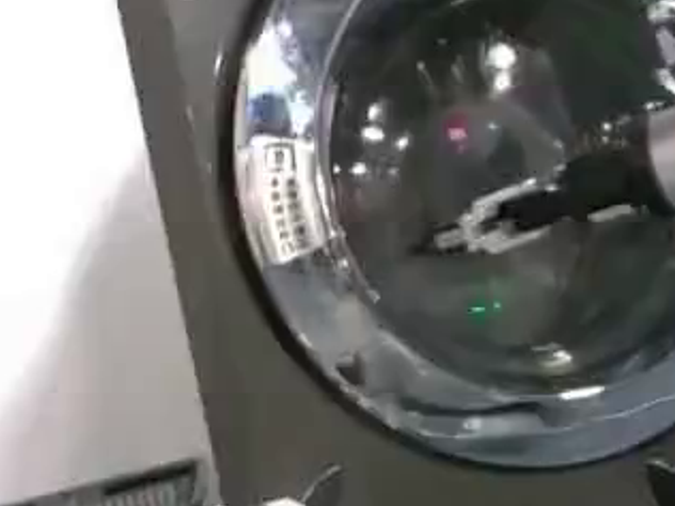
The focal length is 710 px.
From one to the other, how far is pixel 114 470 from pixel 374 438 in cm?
109.5

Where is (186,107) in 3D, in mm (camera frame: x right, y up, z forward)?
(-124, 122, 646)

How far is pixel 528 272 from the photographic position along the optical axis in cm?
67.8

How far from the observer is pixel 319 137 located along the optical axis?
64.7 centimetres

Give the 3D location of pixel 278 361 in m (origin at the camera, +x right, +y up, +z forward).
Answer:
(-0.050, -0.096, 0.633)

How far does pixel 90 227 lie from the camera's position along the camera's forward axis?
5.210 ft

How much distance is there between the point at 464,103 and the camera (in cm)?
69.1

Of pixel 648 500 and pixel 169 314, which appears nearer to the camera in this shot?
pixel 648 500

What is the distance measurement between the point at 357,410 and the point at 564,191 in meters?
0.27

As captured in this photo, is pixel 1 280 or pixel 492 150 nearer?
pixel 492 150

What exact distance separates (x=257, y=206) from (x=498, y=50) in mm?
279

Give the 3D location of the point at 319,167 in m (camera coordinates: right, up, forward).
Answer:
(-0.013, 0.074, 0.645)

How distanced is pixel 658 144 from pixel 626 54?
308 millimetres

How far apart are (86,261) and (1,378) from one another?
287 mm

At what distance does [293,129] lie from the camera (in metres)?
0.65

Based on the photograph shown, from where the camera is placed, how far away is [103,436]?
1561 mm

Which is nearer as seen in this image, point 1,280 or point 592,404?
point 592,404

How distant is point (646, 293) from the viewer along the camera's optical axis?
658mm

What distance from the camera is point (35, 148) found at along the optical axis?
1588 millimetres

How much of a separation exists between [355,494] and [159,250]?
107.2 cm

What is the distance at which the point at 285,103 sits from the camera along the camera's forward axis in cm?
64.3
